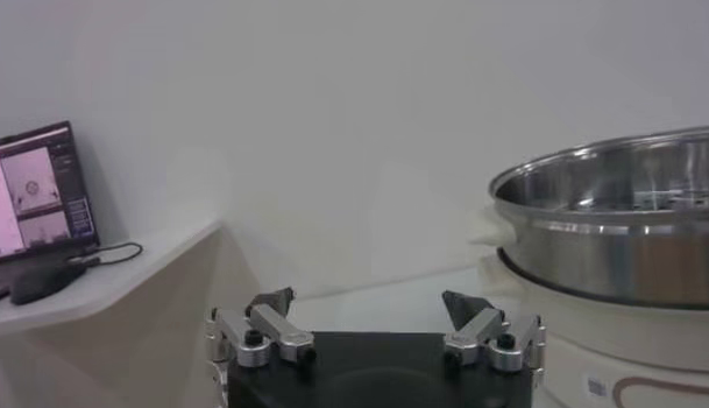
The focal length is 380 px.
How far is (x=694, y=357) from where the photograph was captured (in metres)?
0.283

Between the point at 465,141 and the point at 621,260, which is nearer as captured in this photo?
the point at 621,260

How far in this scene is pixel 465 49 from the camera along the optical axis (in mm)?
660

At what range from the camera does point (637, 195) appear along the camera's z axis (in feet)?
1.534

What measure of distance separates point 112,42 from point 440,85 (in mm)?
631

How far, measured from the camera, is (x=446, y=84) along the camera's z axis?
677 millimetres

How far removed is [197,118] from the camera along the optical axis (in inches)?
29.29

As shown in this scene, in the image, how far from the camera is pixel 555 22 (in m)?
0.626

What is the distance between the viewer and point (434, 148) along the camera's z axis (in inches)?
27.74

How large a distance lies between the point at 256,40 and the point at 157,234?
0.419 metres

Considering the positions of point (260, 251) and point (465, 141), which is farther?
point (260, 251)

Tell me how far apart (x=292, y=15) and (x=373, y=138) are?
0.857 ft

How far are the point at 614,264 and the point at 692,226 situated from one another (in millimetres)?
55

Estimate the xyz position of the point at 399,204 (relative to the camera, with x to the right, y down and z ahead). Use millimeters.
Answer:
(87, 1, 734)

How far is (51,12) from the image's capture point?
73.1 cm

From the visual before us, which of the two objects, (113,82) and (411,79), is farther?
(113,82)

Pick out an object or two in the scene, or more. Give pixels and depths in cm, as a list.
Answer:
- laptop (33, 196): 76.4 cm
- steamer wall (621, 236): 28.0 cm

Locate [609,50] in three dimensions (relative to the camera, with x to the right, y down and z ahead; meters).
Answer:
(0.414, -0.248, 0.614)
